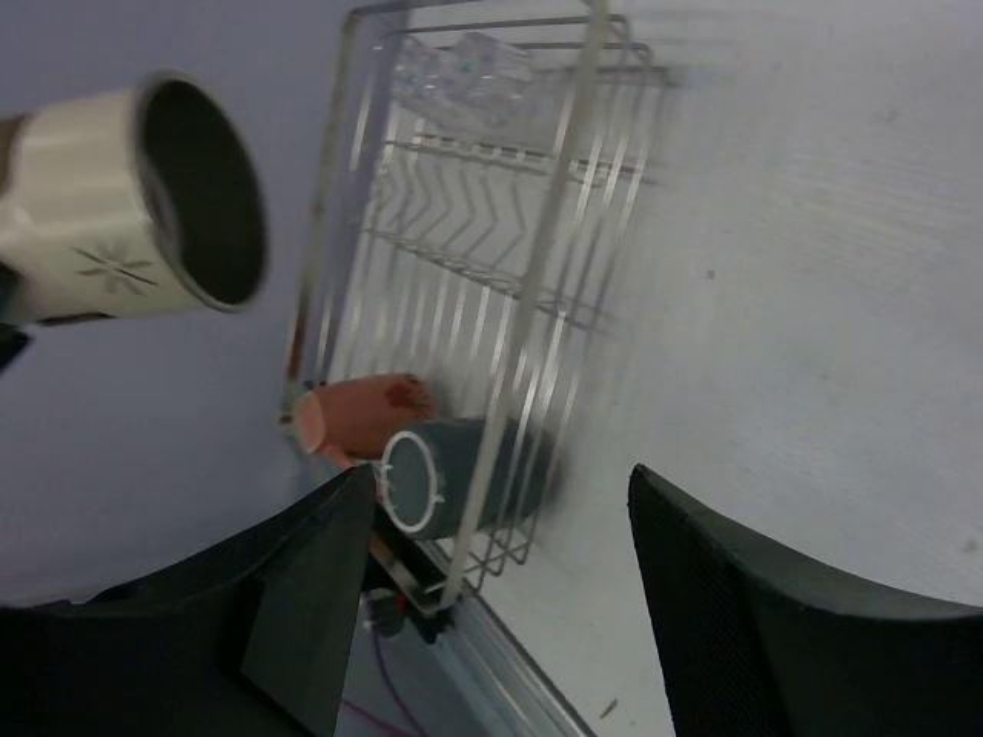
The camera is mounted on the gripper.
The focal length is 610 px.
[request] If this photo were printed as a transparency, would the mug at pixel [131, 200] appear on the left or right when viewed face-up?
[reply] left
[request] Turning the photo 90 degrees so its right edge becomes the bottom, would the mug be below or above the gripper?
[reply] above
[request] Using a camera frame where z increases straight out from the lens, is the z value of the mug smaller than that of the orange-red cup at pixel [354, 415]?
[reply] yes
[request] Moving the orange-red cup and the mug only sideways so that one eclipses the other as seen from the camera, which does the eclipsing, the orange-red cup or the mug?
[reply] the mug
